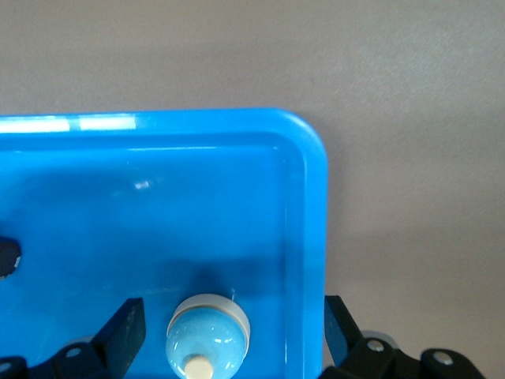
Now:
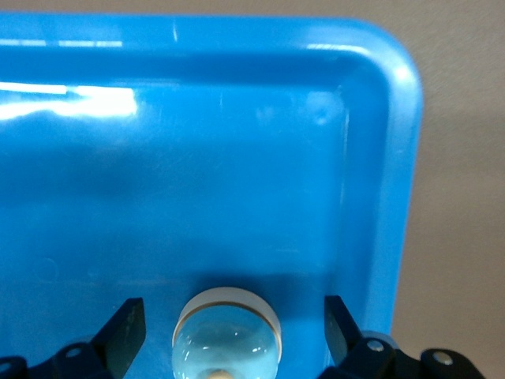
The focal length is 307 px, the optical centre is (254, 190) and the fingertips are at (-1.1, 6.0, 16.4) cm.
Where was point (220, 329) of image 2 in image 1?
[199, 325]
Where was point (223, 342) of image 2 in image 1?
[201, 334]
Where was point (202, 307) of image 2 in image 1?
[187, 309]
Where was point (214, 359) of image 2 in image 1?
[195, 347]
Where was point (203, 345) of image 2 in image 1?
[187, 337]
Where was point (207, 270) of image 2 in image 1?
[191, 281]
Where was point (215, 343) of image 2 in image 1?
[196, 336]
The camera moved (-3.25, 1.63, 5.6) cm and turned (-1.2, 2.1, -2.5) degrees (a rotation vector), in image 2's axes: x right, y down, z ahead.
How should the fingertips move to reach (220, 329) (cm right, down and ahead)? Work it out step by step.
Match in image 1: (199, 325)
Lens distortion: small
With the camera's turn undone = (199, 325) rotated by (1.2, -2.1, 2.5) degrees = (182, 316)
Parallax in x = 182 - 220 = -38 px
Pixels from centre = 182 - 254 = -72 px
Depth = (focal length * move right - pixels from centre * move ahead) / parallax = (307 * (-3.25) - (-72) * 5.6) / (-38) = (-997.75 - (-403.2)) / (-38) = -594.55 / (-38) = 15.6 cm
Right of the camera = (x - centre x) * depth / focal length = (220 - 254) * 15.6 / 307 = -1.7 cm
Down from the camera = (y - centre y) * depth / focal length = (329 - 190) * 15.6 / 307 = 7.1 cm
Offset = (right, down, depth) - fingertips = (-1.7, 7.1, 15.6) - (-1.1, 6.0, 16.4) = (-0.6, 1.1, -0.8) cm
If I closed now, would that point be between the fingertips? maybe
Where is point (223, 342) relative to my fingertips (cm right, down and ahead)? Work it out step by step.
Match in image 1: (201, 334)
Lens distortion: small
With the camera's turn undone = (201, 334) rotated by (1.2, -2.1, 2.5) degrees = (184, 325)
Parallax in x = 184 - 223 = -39 px
Pixels from centre = 184 - 254 = -70 px
Depth = (focal length * move right - pixels from centre * move ahead) / parallax = (307 * (-3.25) - (-70) * 5.6) / (-39) = (-997.75 - (-392)) / (-39) = -605.75 / (-39) = 15.5 cm
Right of the camera = (x - centre x) * depth / focal length = (223 - 254) * 15.5 / 307 = -1.6 cm
Down from the camera = (y - centre y) * depth / focal length = (342 - 190) * 15.5 / 307 = 7.7 cm
Offset = (right, down, depth) - fingertips = (-1.6, 7.7, 15.5) - (-1.1, 6.0, 16.4) = (-0.5, 1.7, -0.9) cm
If I closed now, would that point be between the fingertips? maybe
